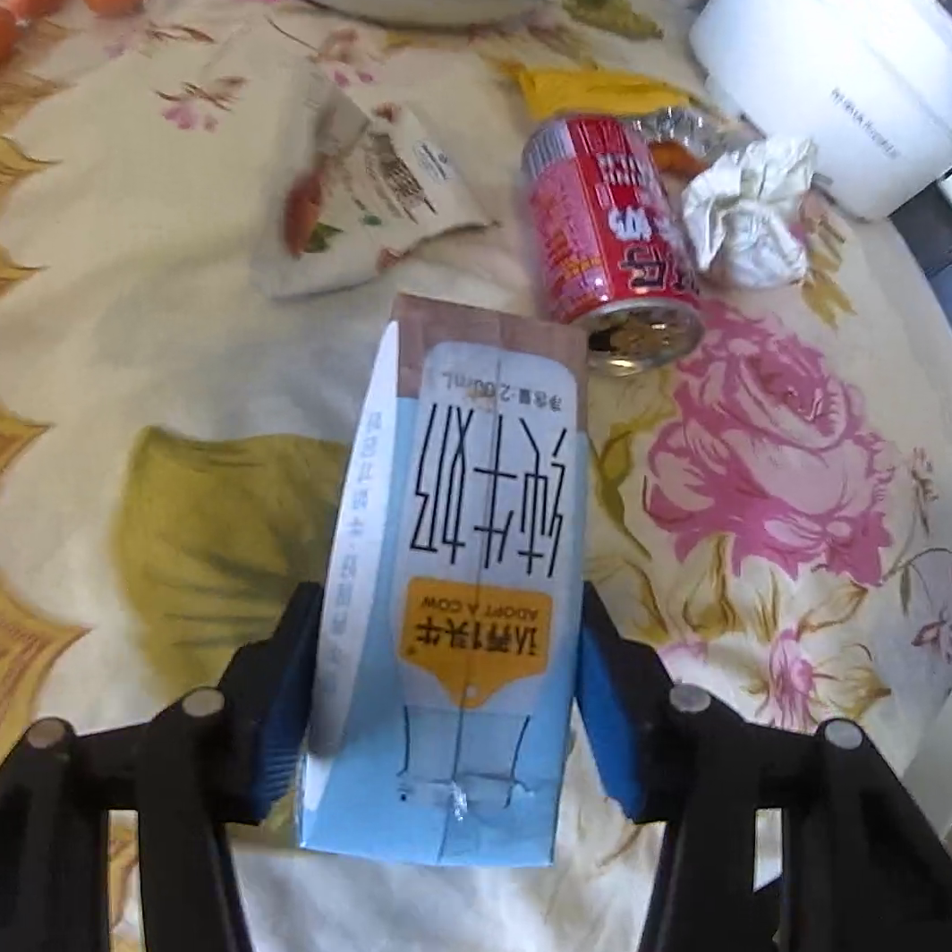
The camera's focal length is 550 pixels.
- Going to the torn snack wrapper after the crumpled white tissue, would the gripper head left or right?
- Left.
- To keep the crumpled white tissue from colliding with the torn snack wrapper, which sideways direction in the image should it not be moved, right or left?
- Left.
